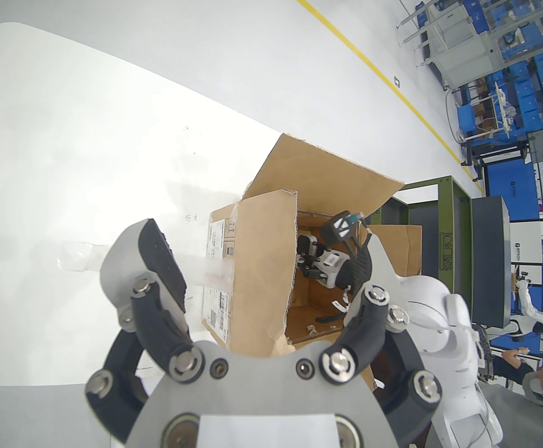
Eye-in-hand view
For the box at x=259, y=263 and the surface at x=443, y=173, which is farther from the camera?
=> the surface at x=443, y=173
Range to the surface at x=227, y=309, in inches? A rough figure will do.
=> 12 inches
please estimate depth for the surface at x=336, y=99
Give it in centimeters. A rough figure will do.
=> 171 centimeters
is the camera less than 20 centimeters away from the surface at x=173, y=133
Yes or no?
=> no
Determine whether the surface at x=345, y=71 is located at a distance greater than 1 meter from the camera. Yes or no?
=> yes
